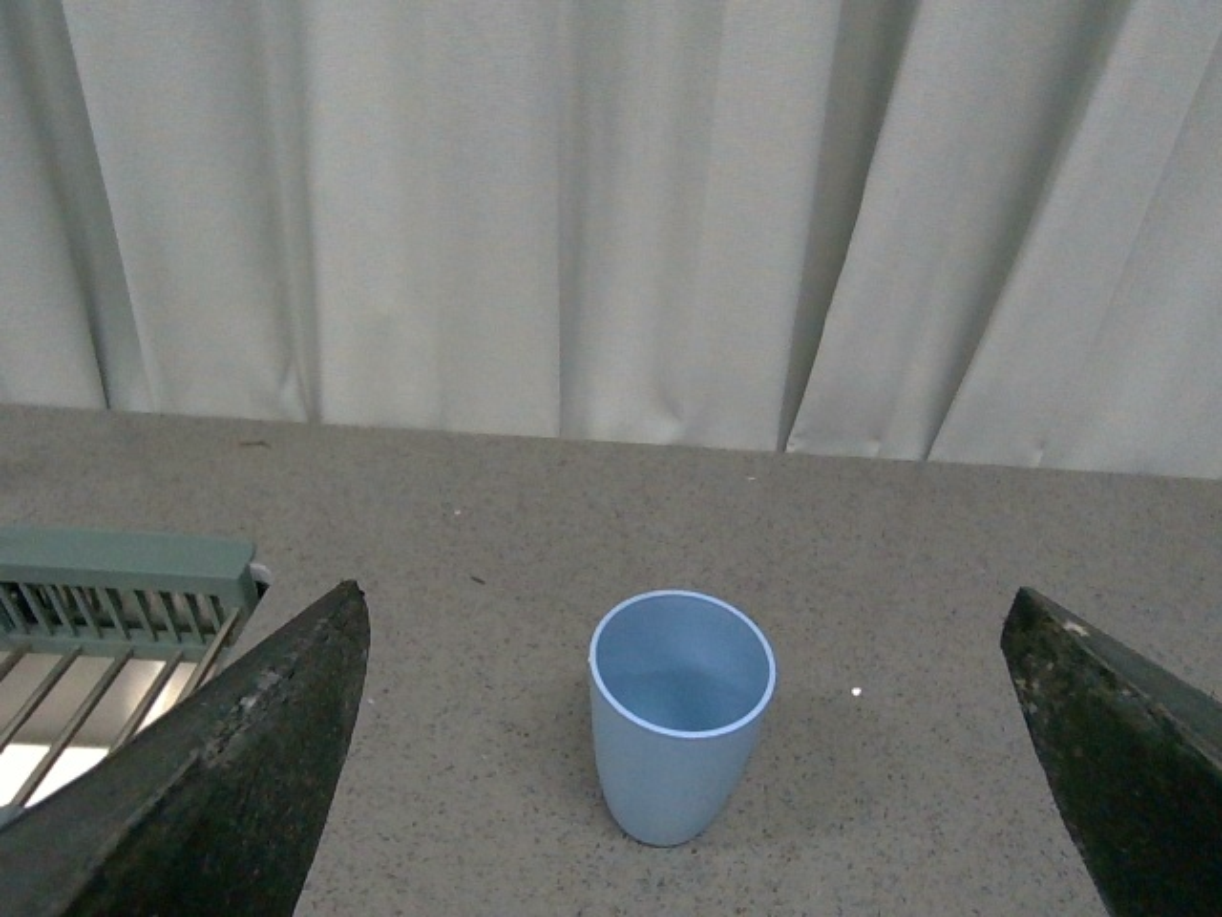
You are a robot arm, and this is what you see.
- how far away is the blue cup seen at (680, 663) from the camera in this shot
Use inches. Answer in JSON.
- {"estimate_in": 14.9}
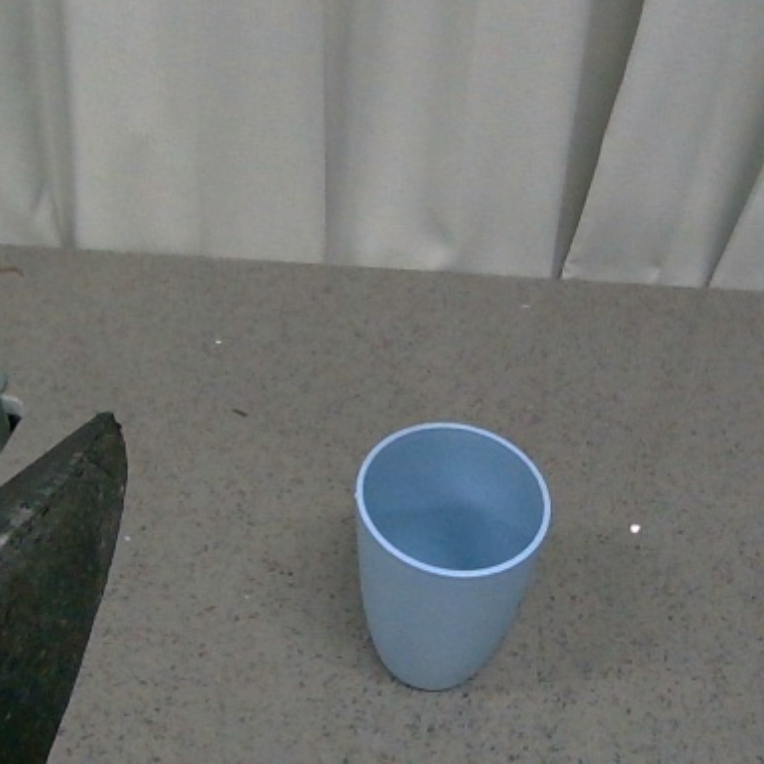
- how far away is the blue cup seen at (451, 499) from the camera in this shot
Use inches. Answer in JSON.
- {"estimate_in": 14.8}
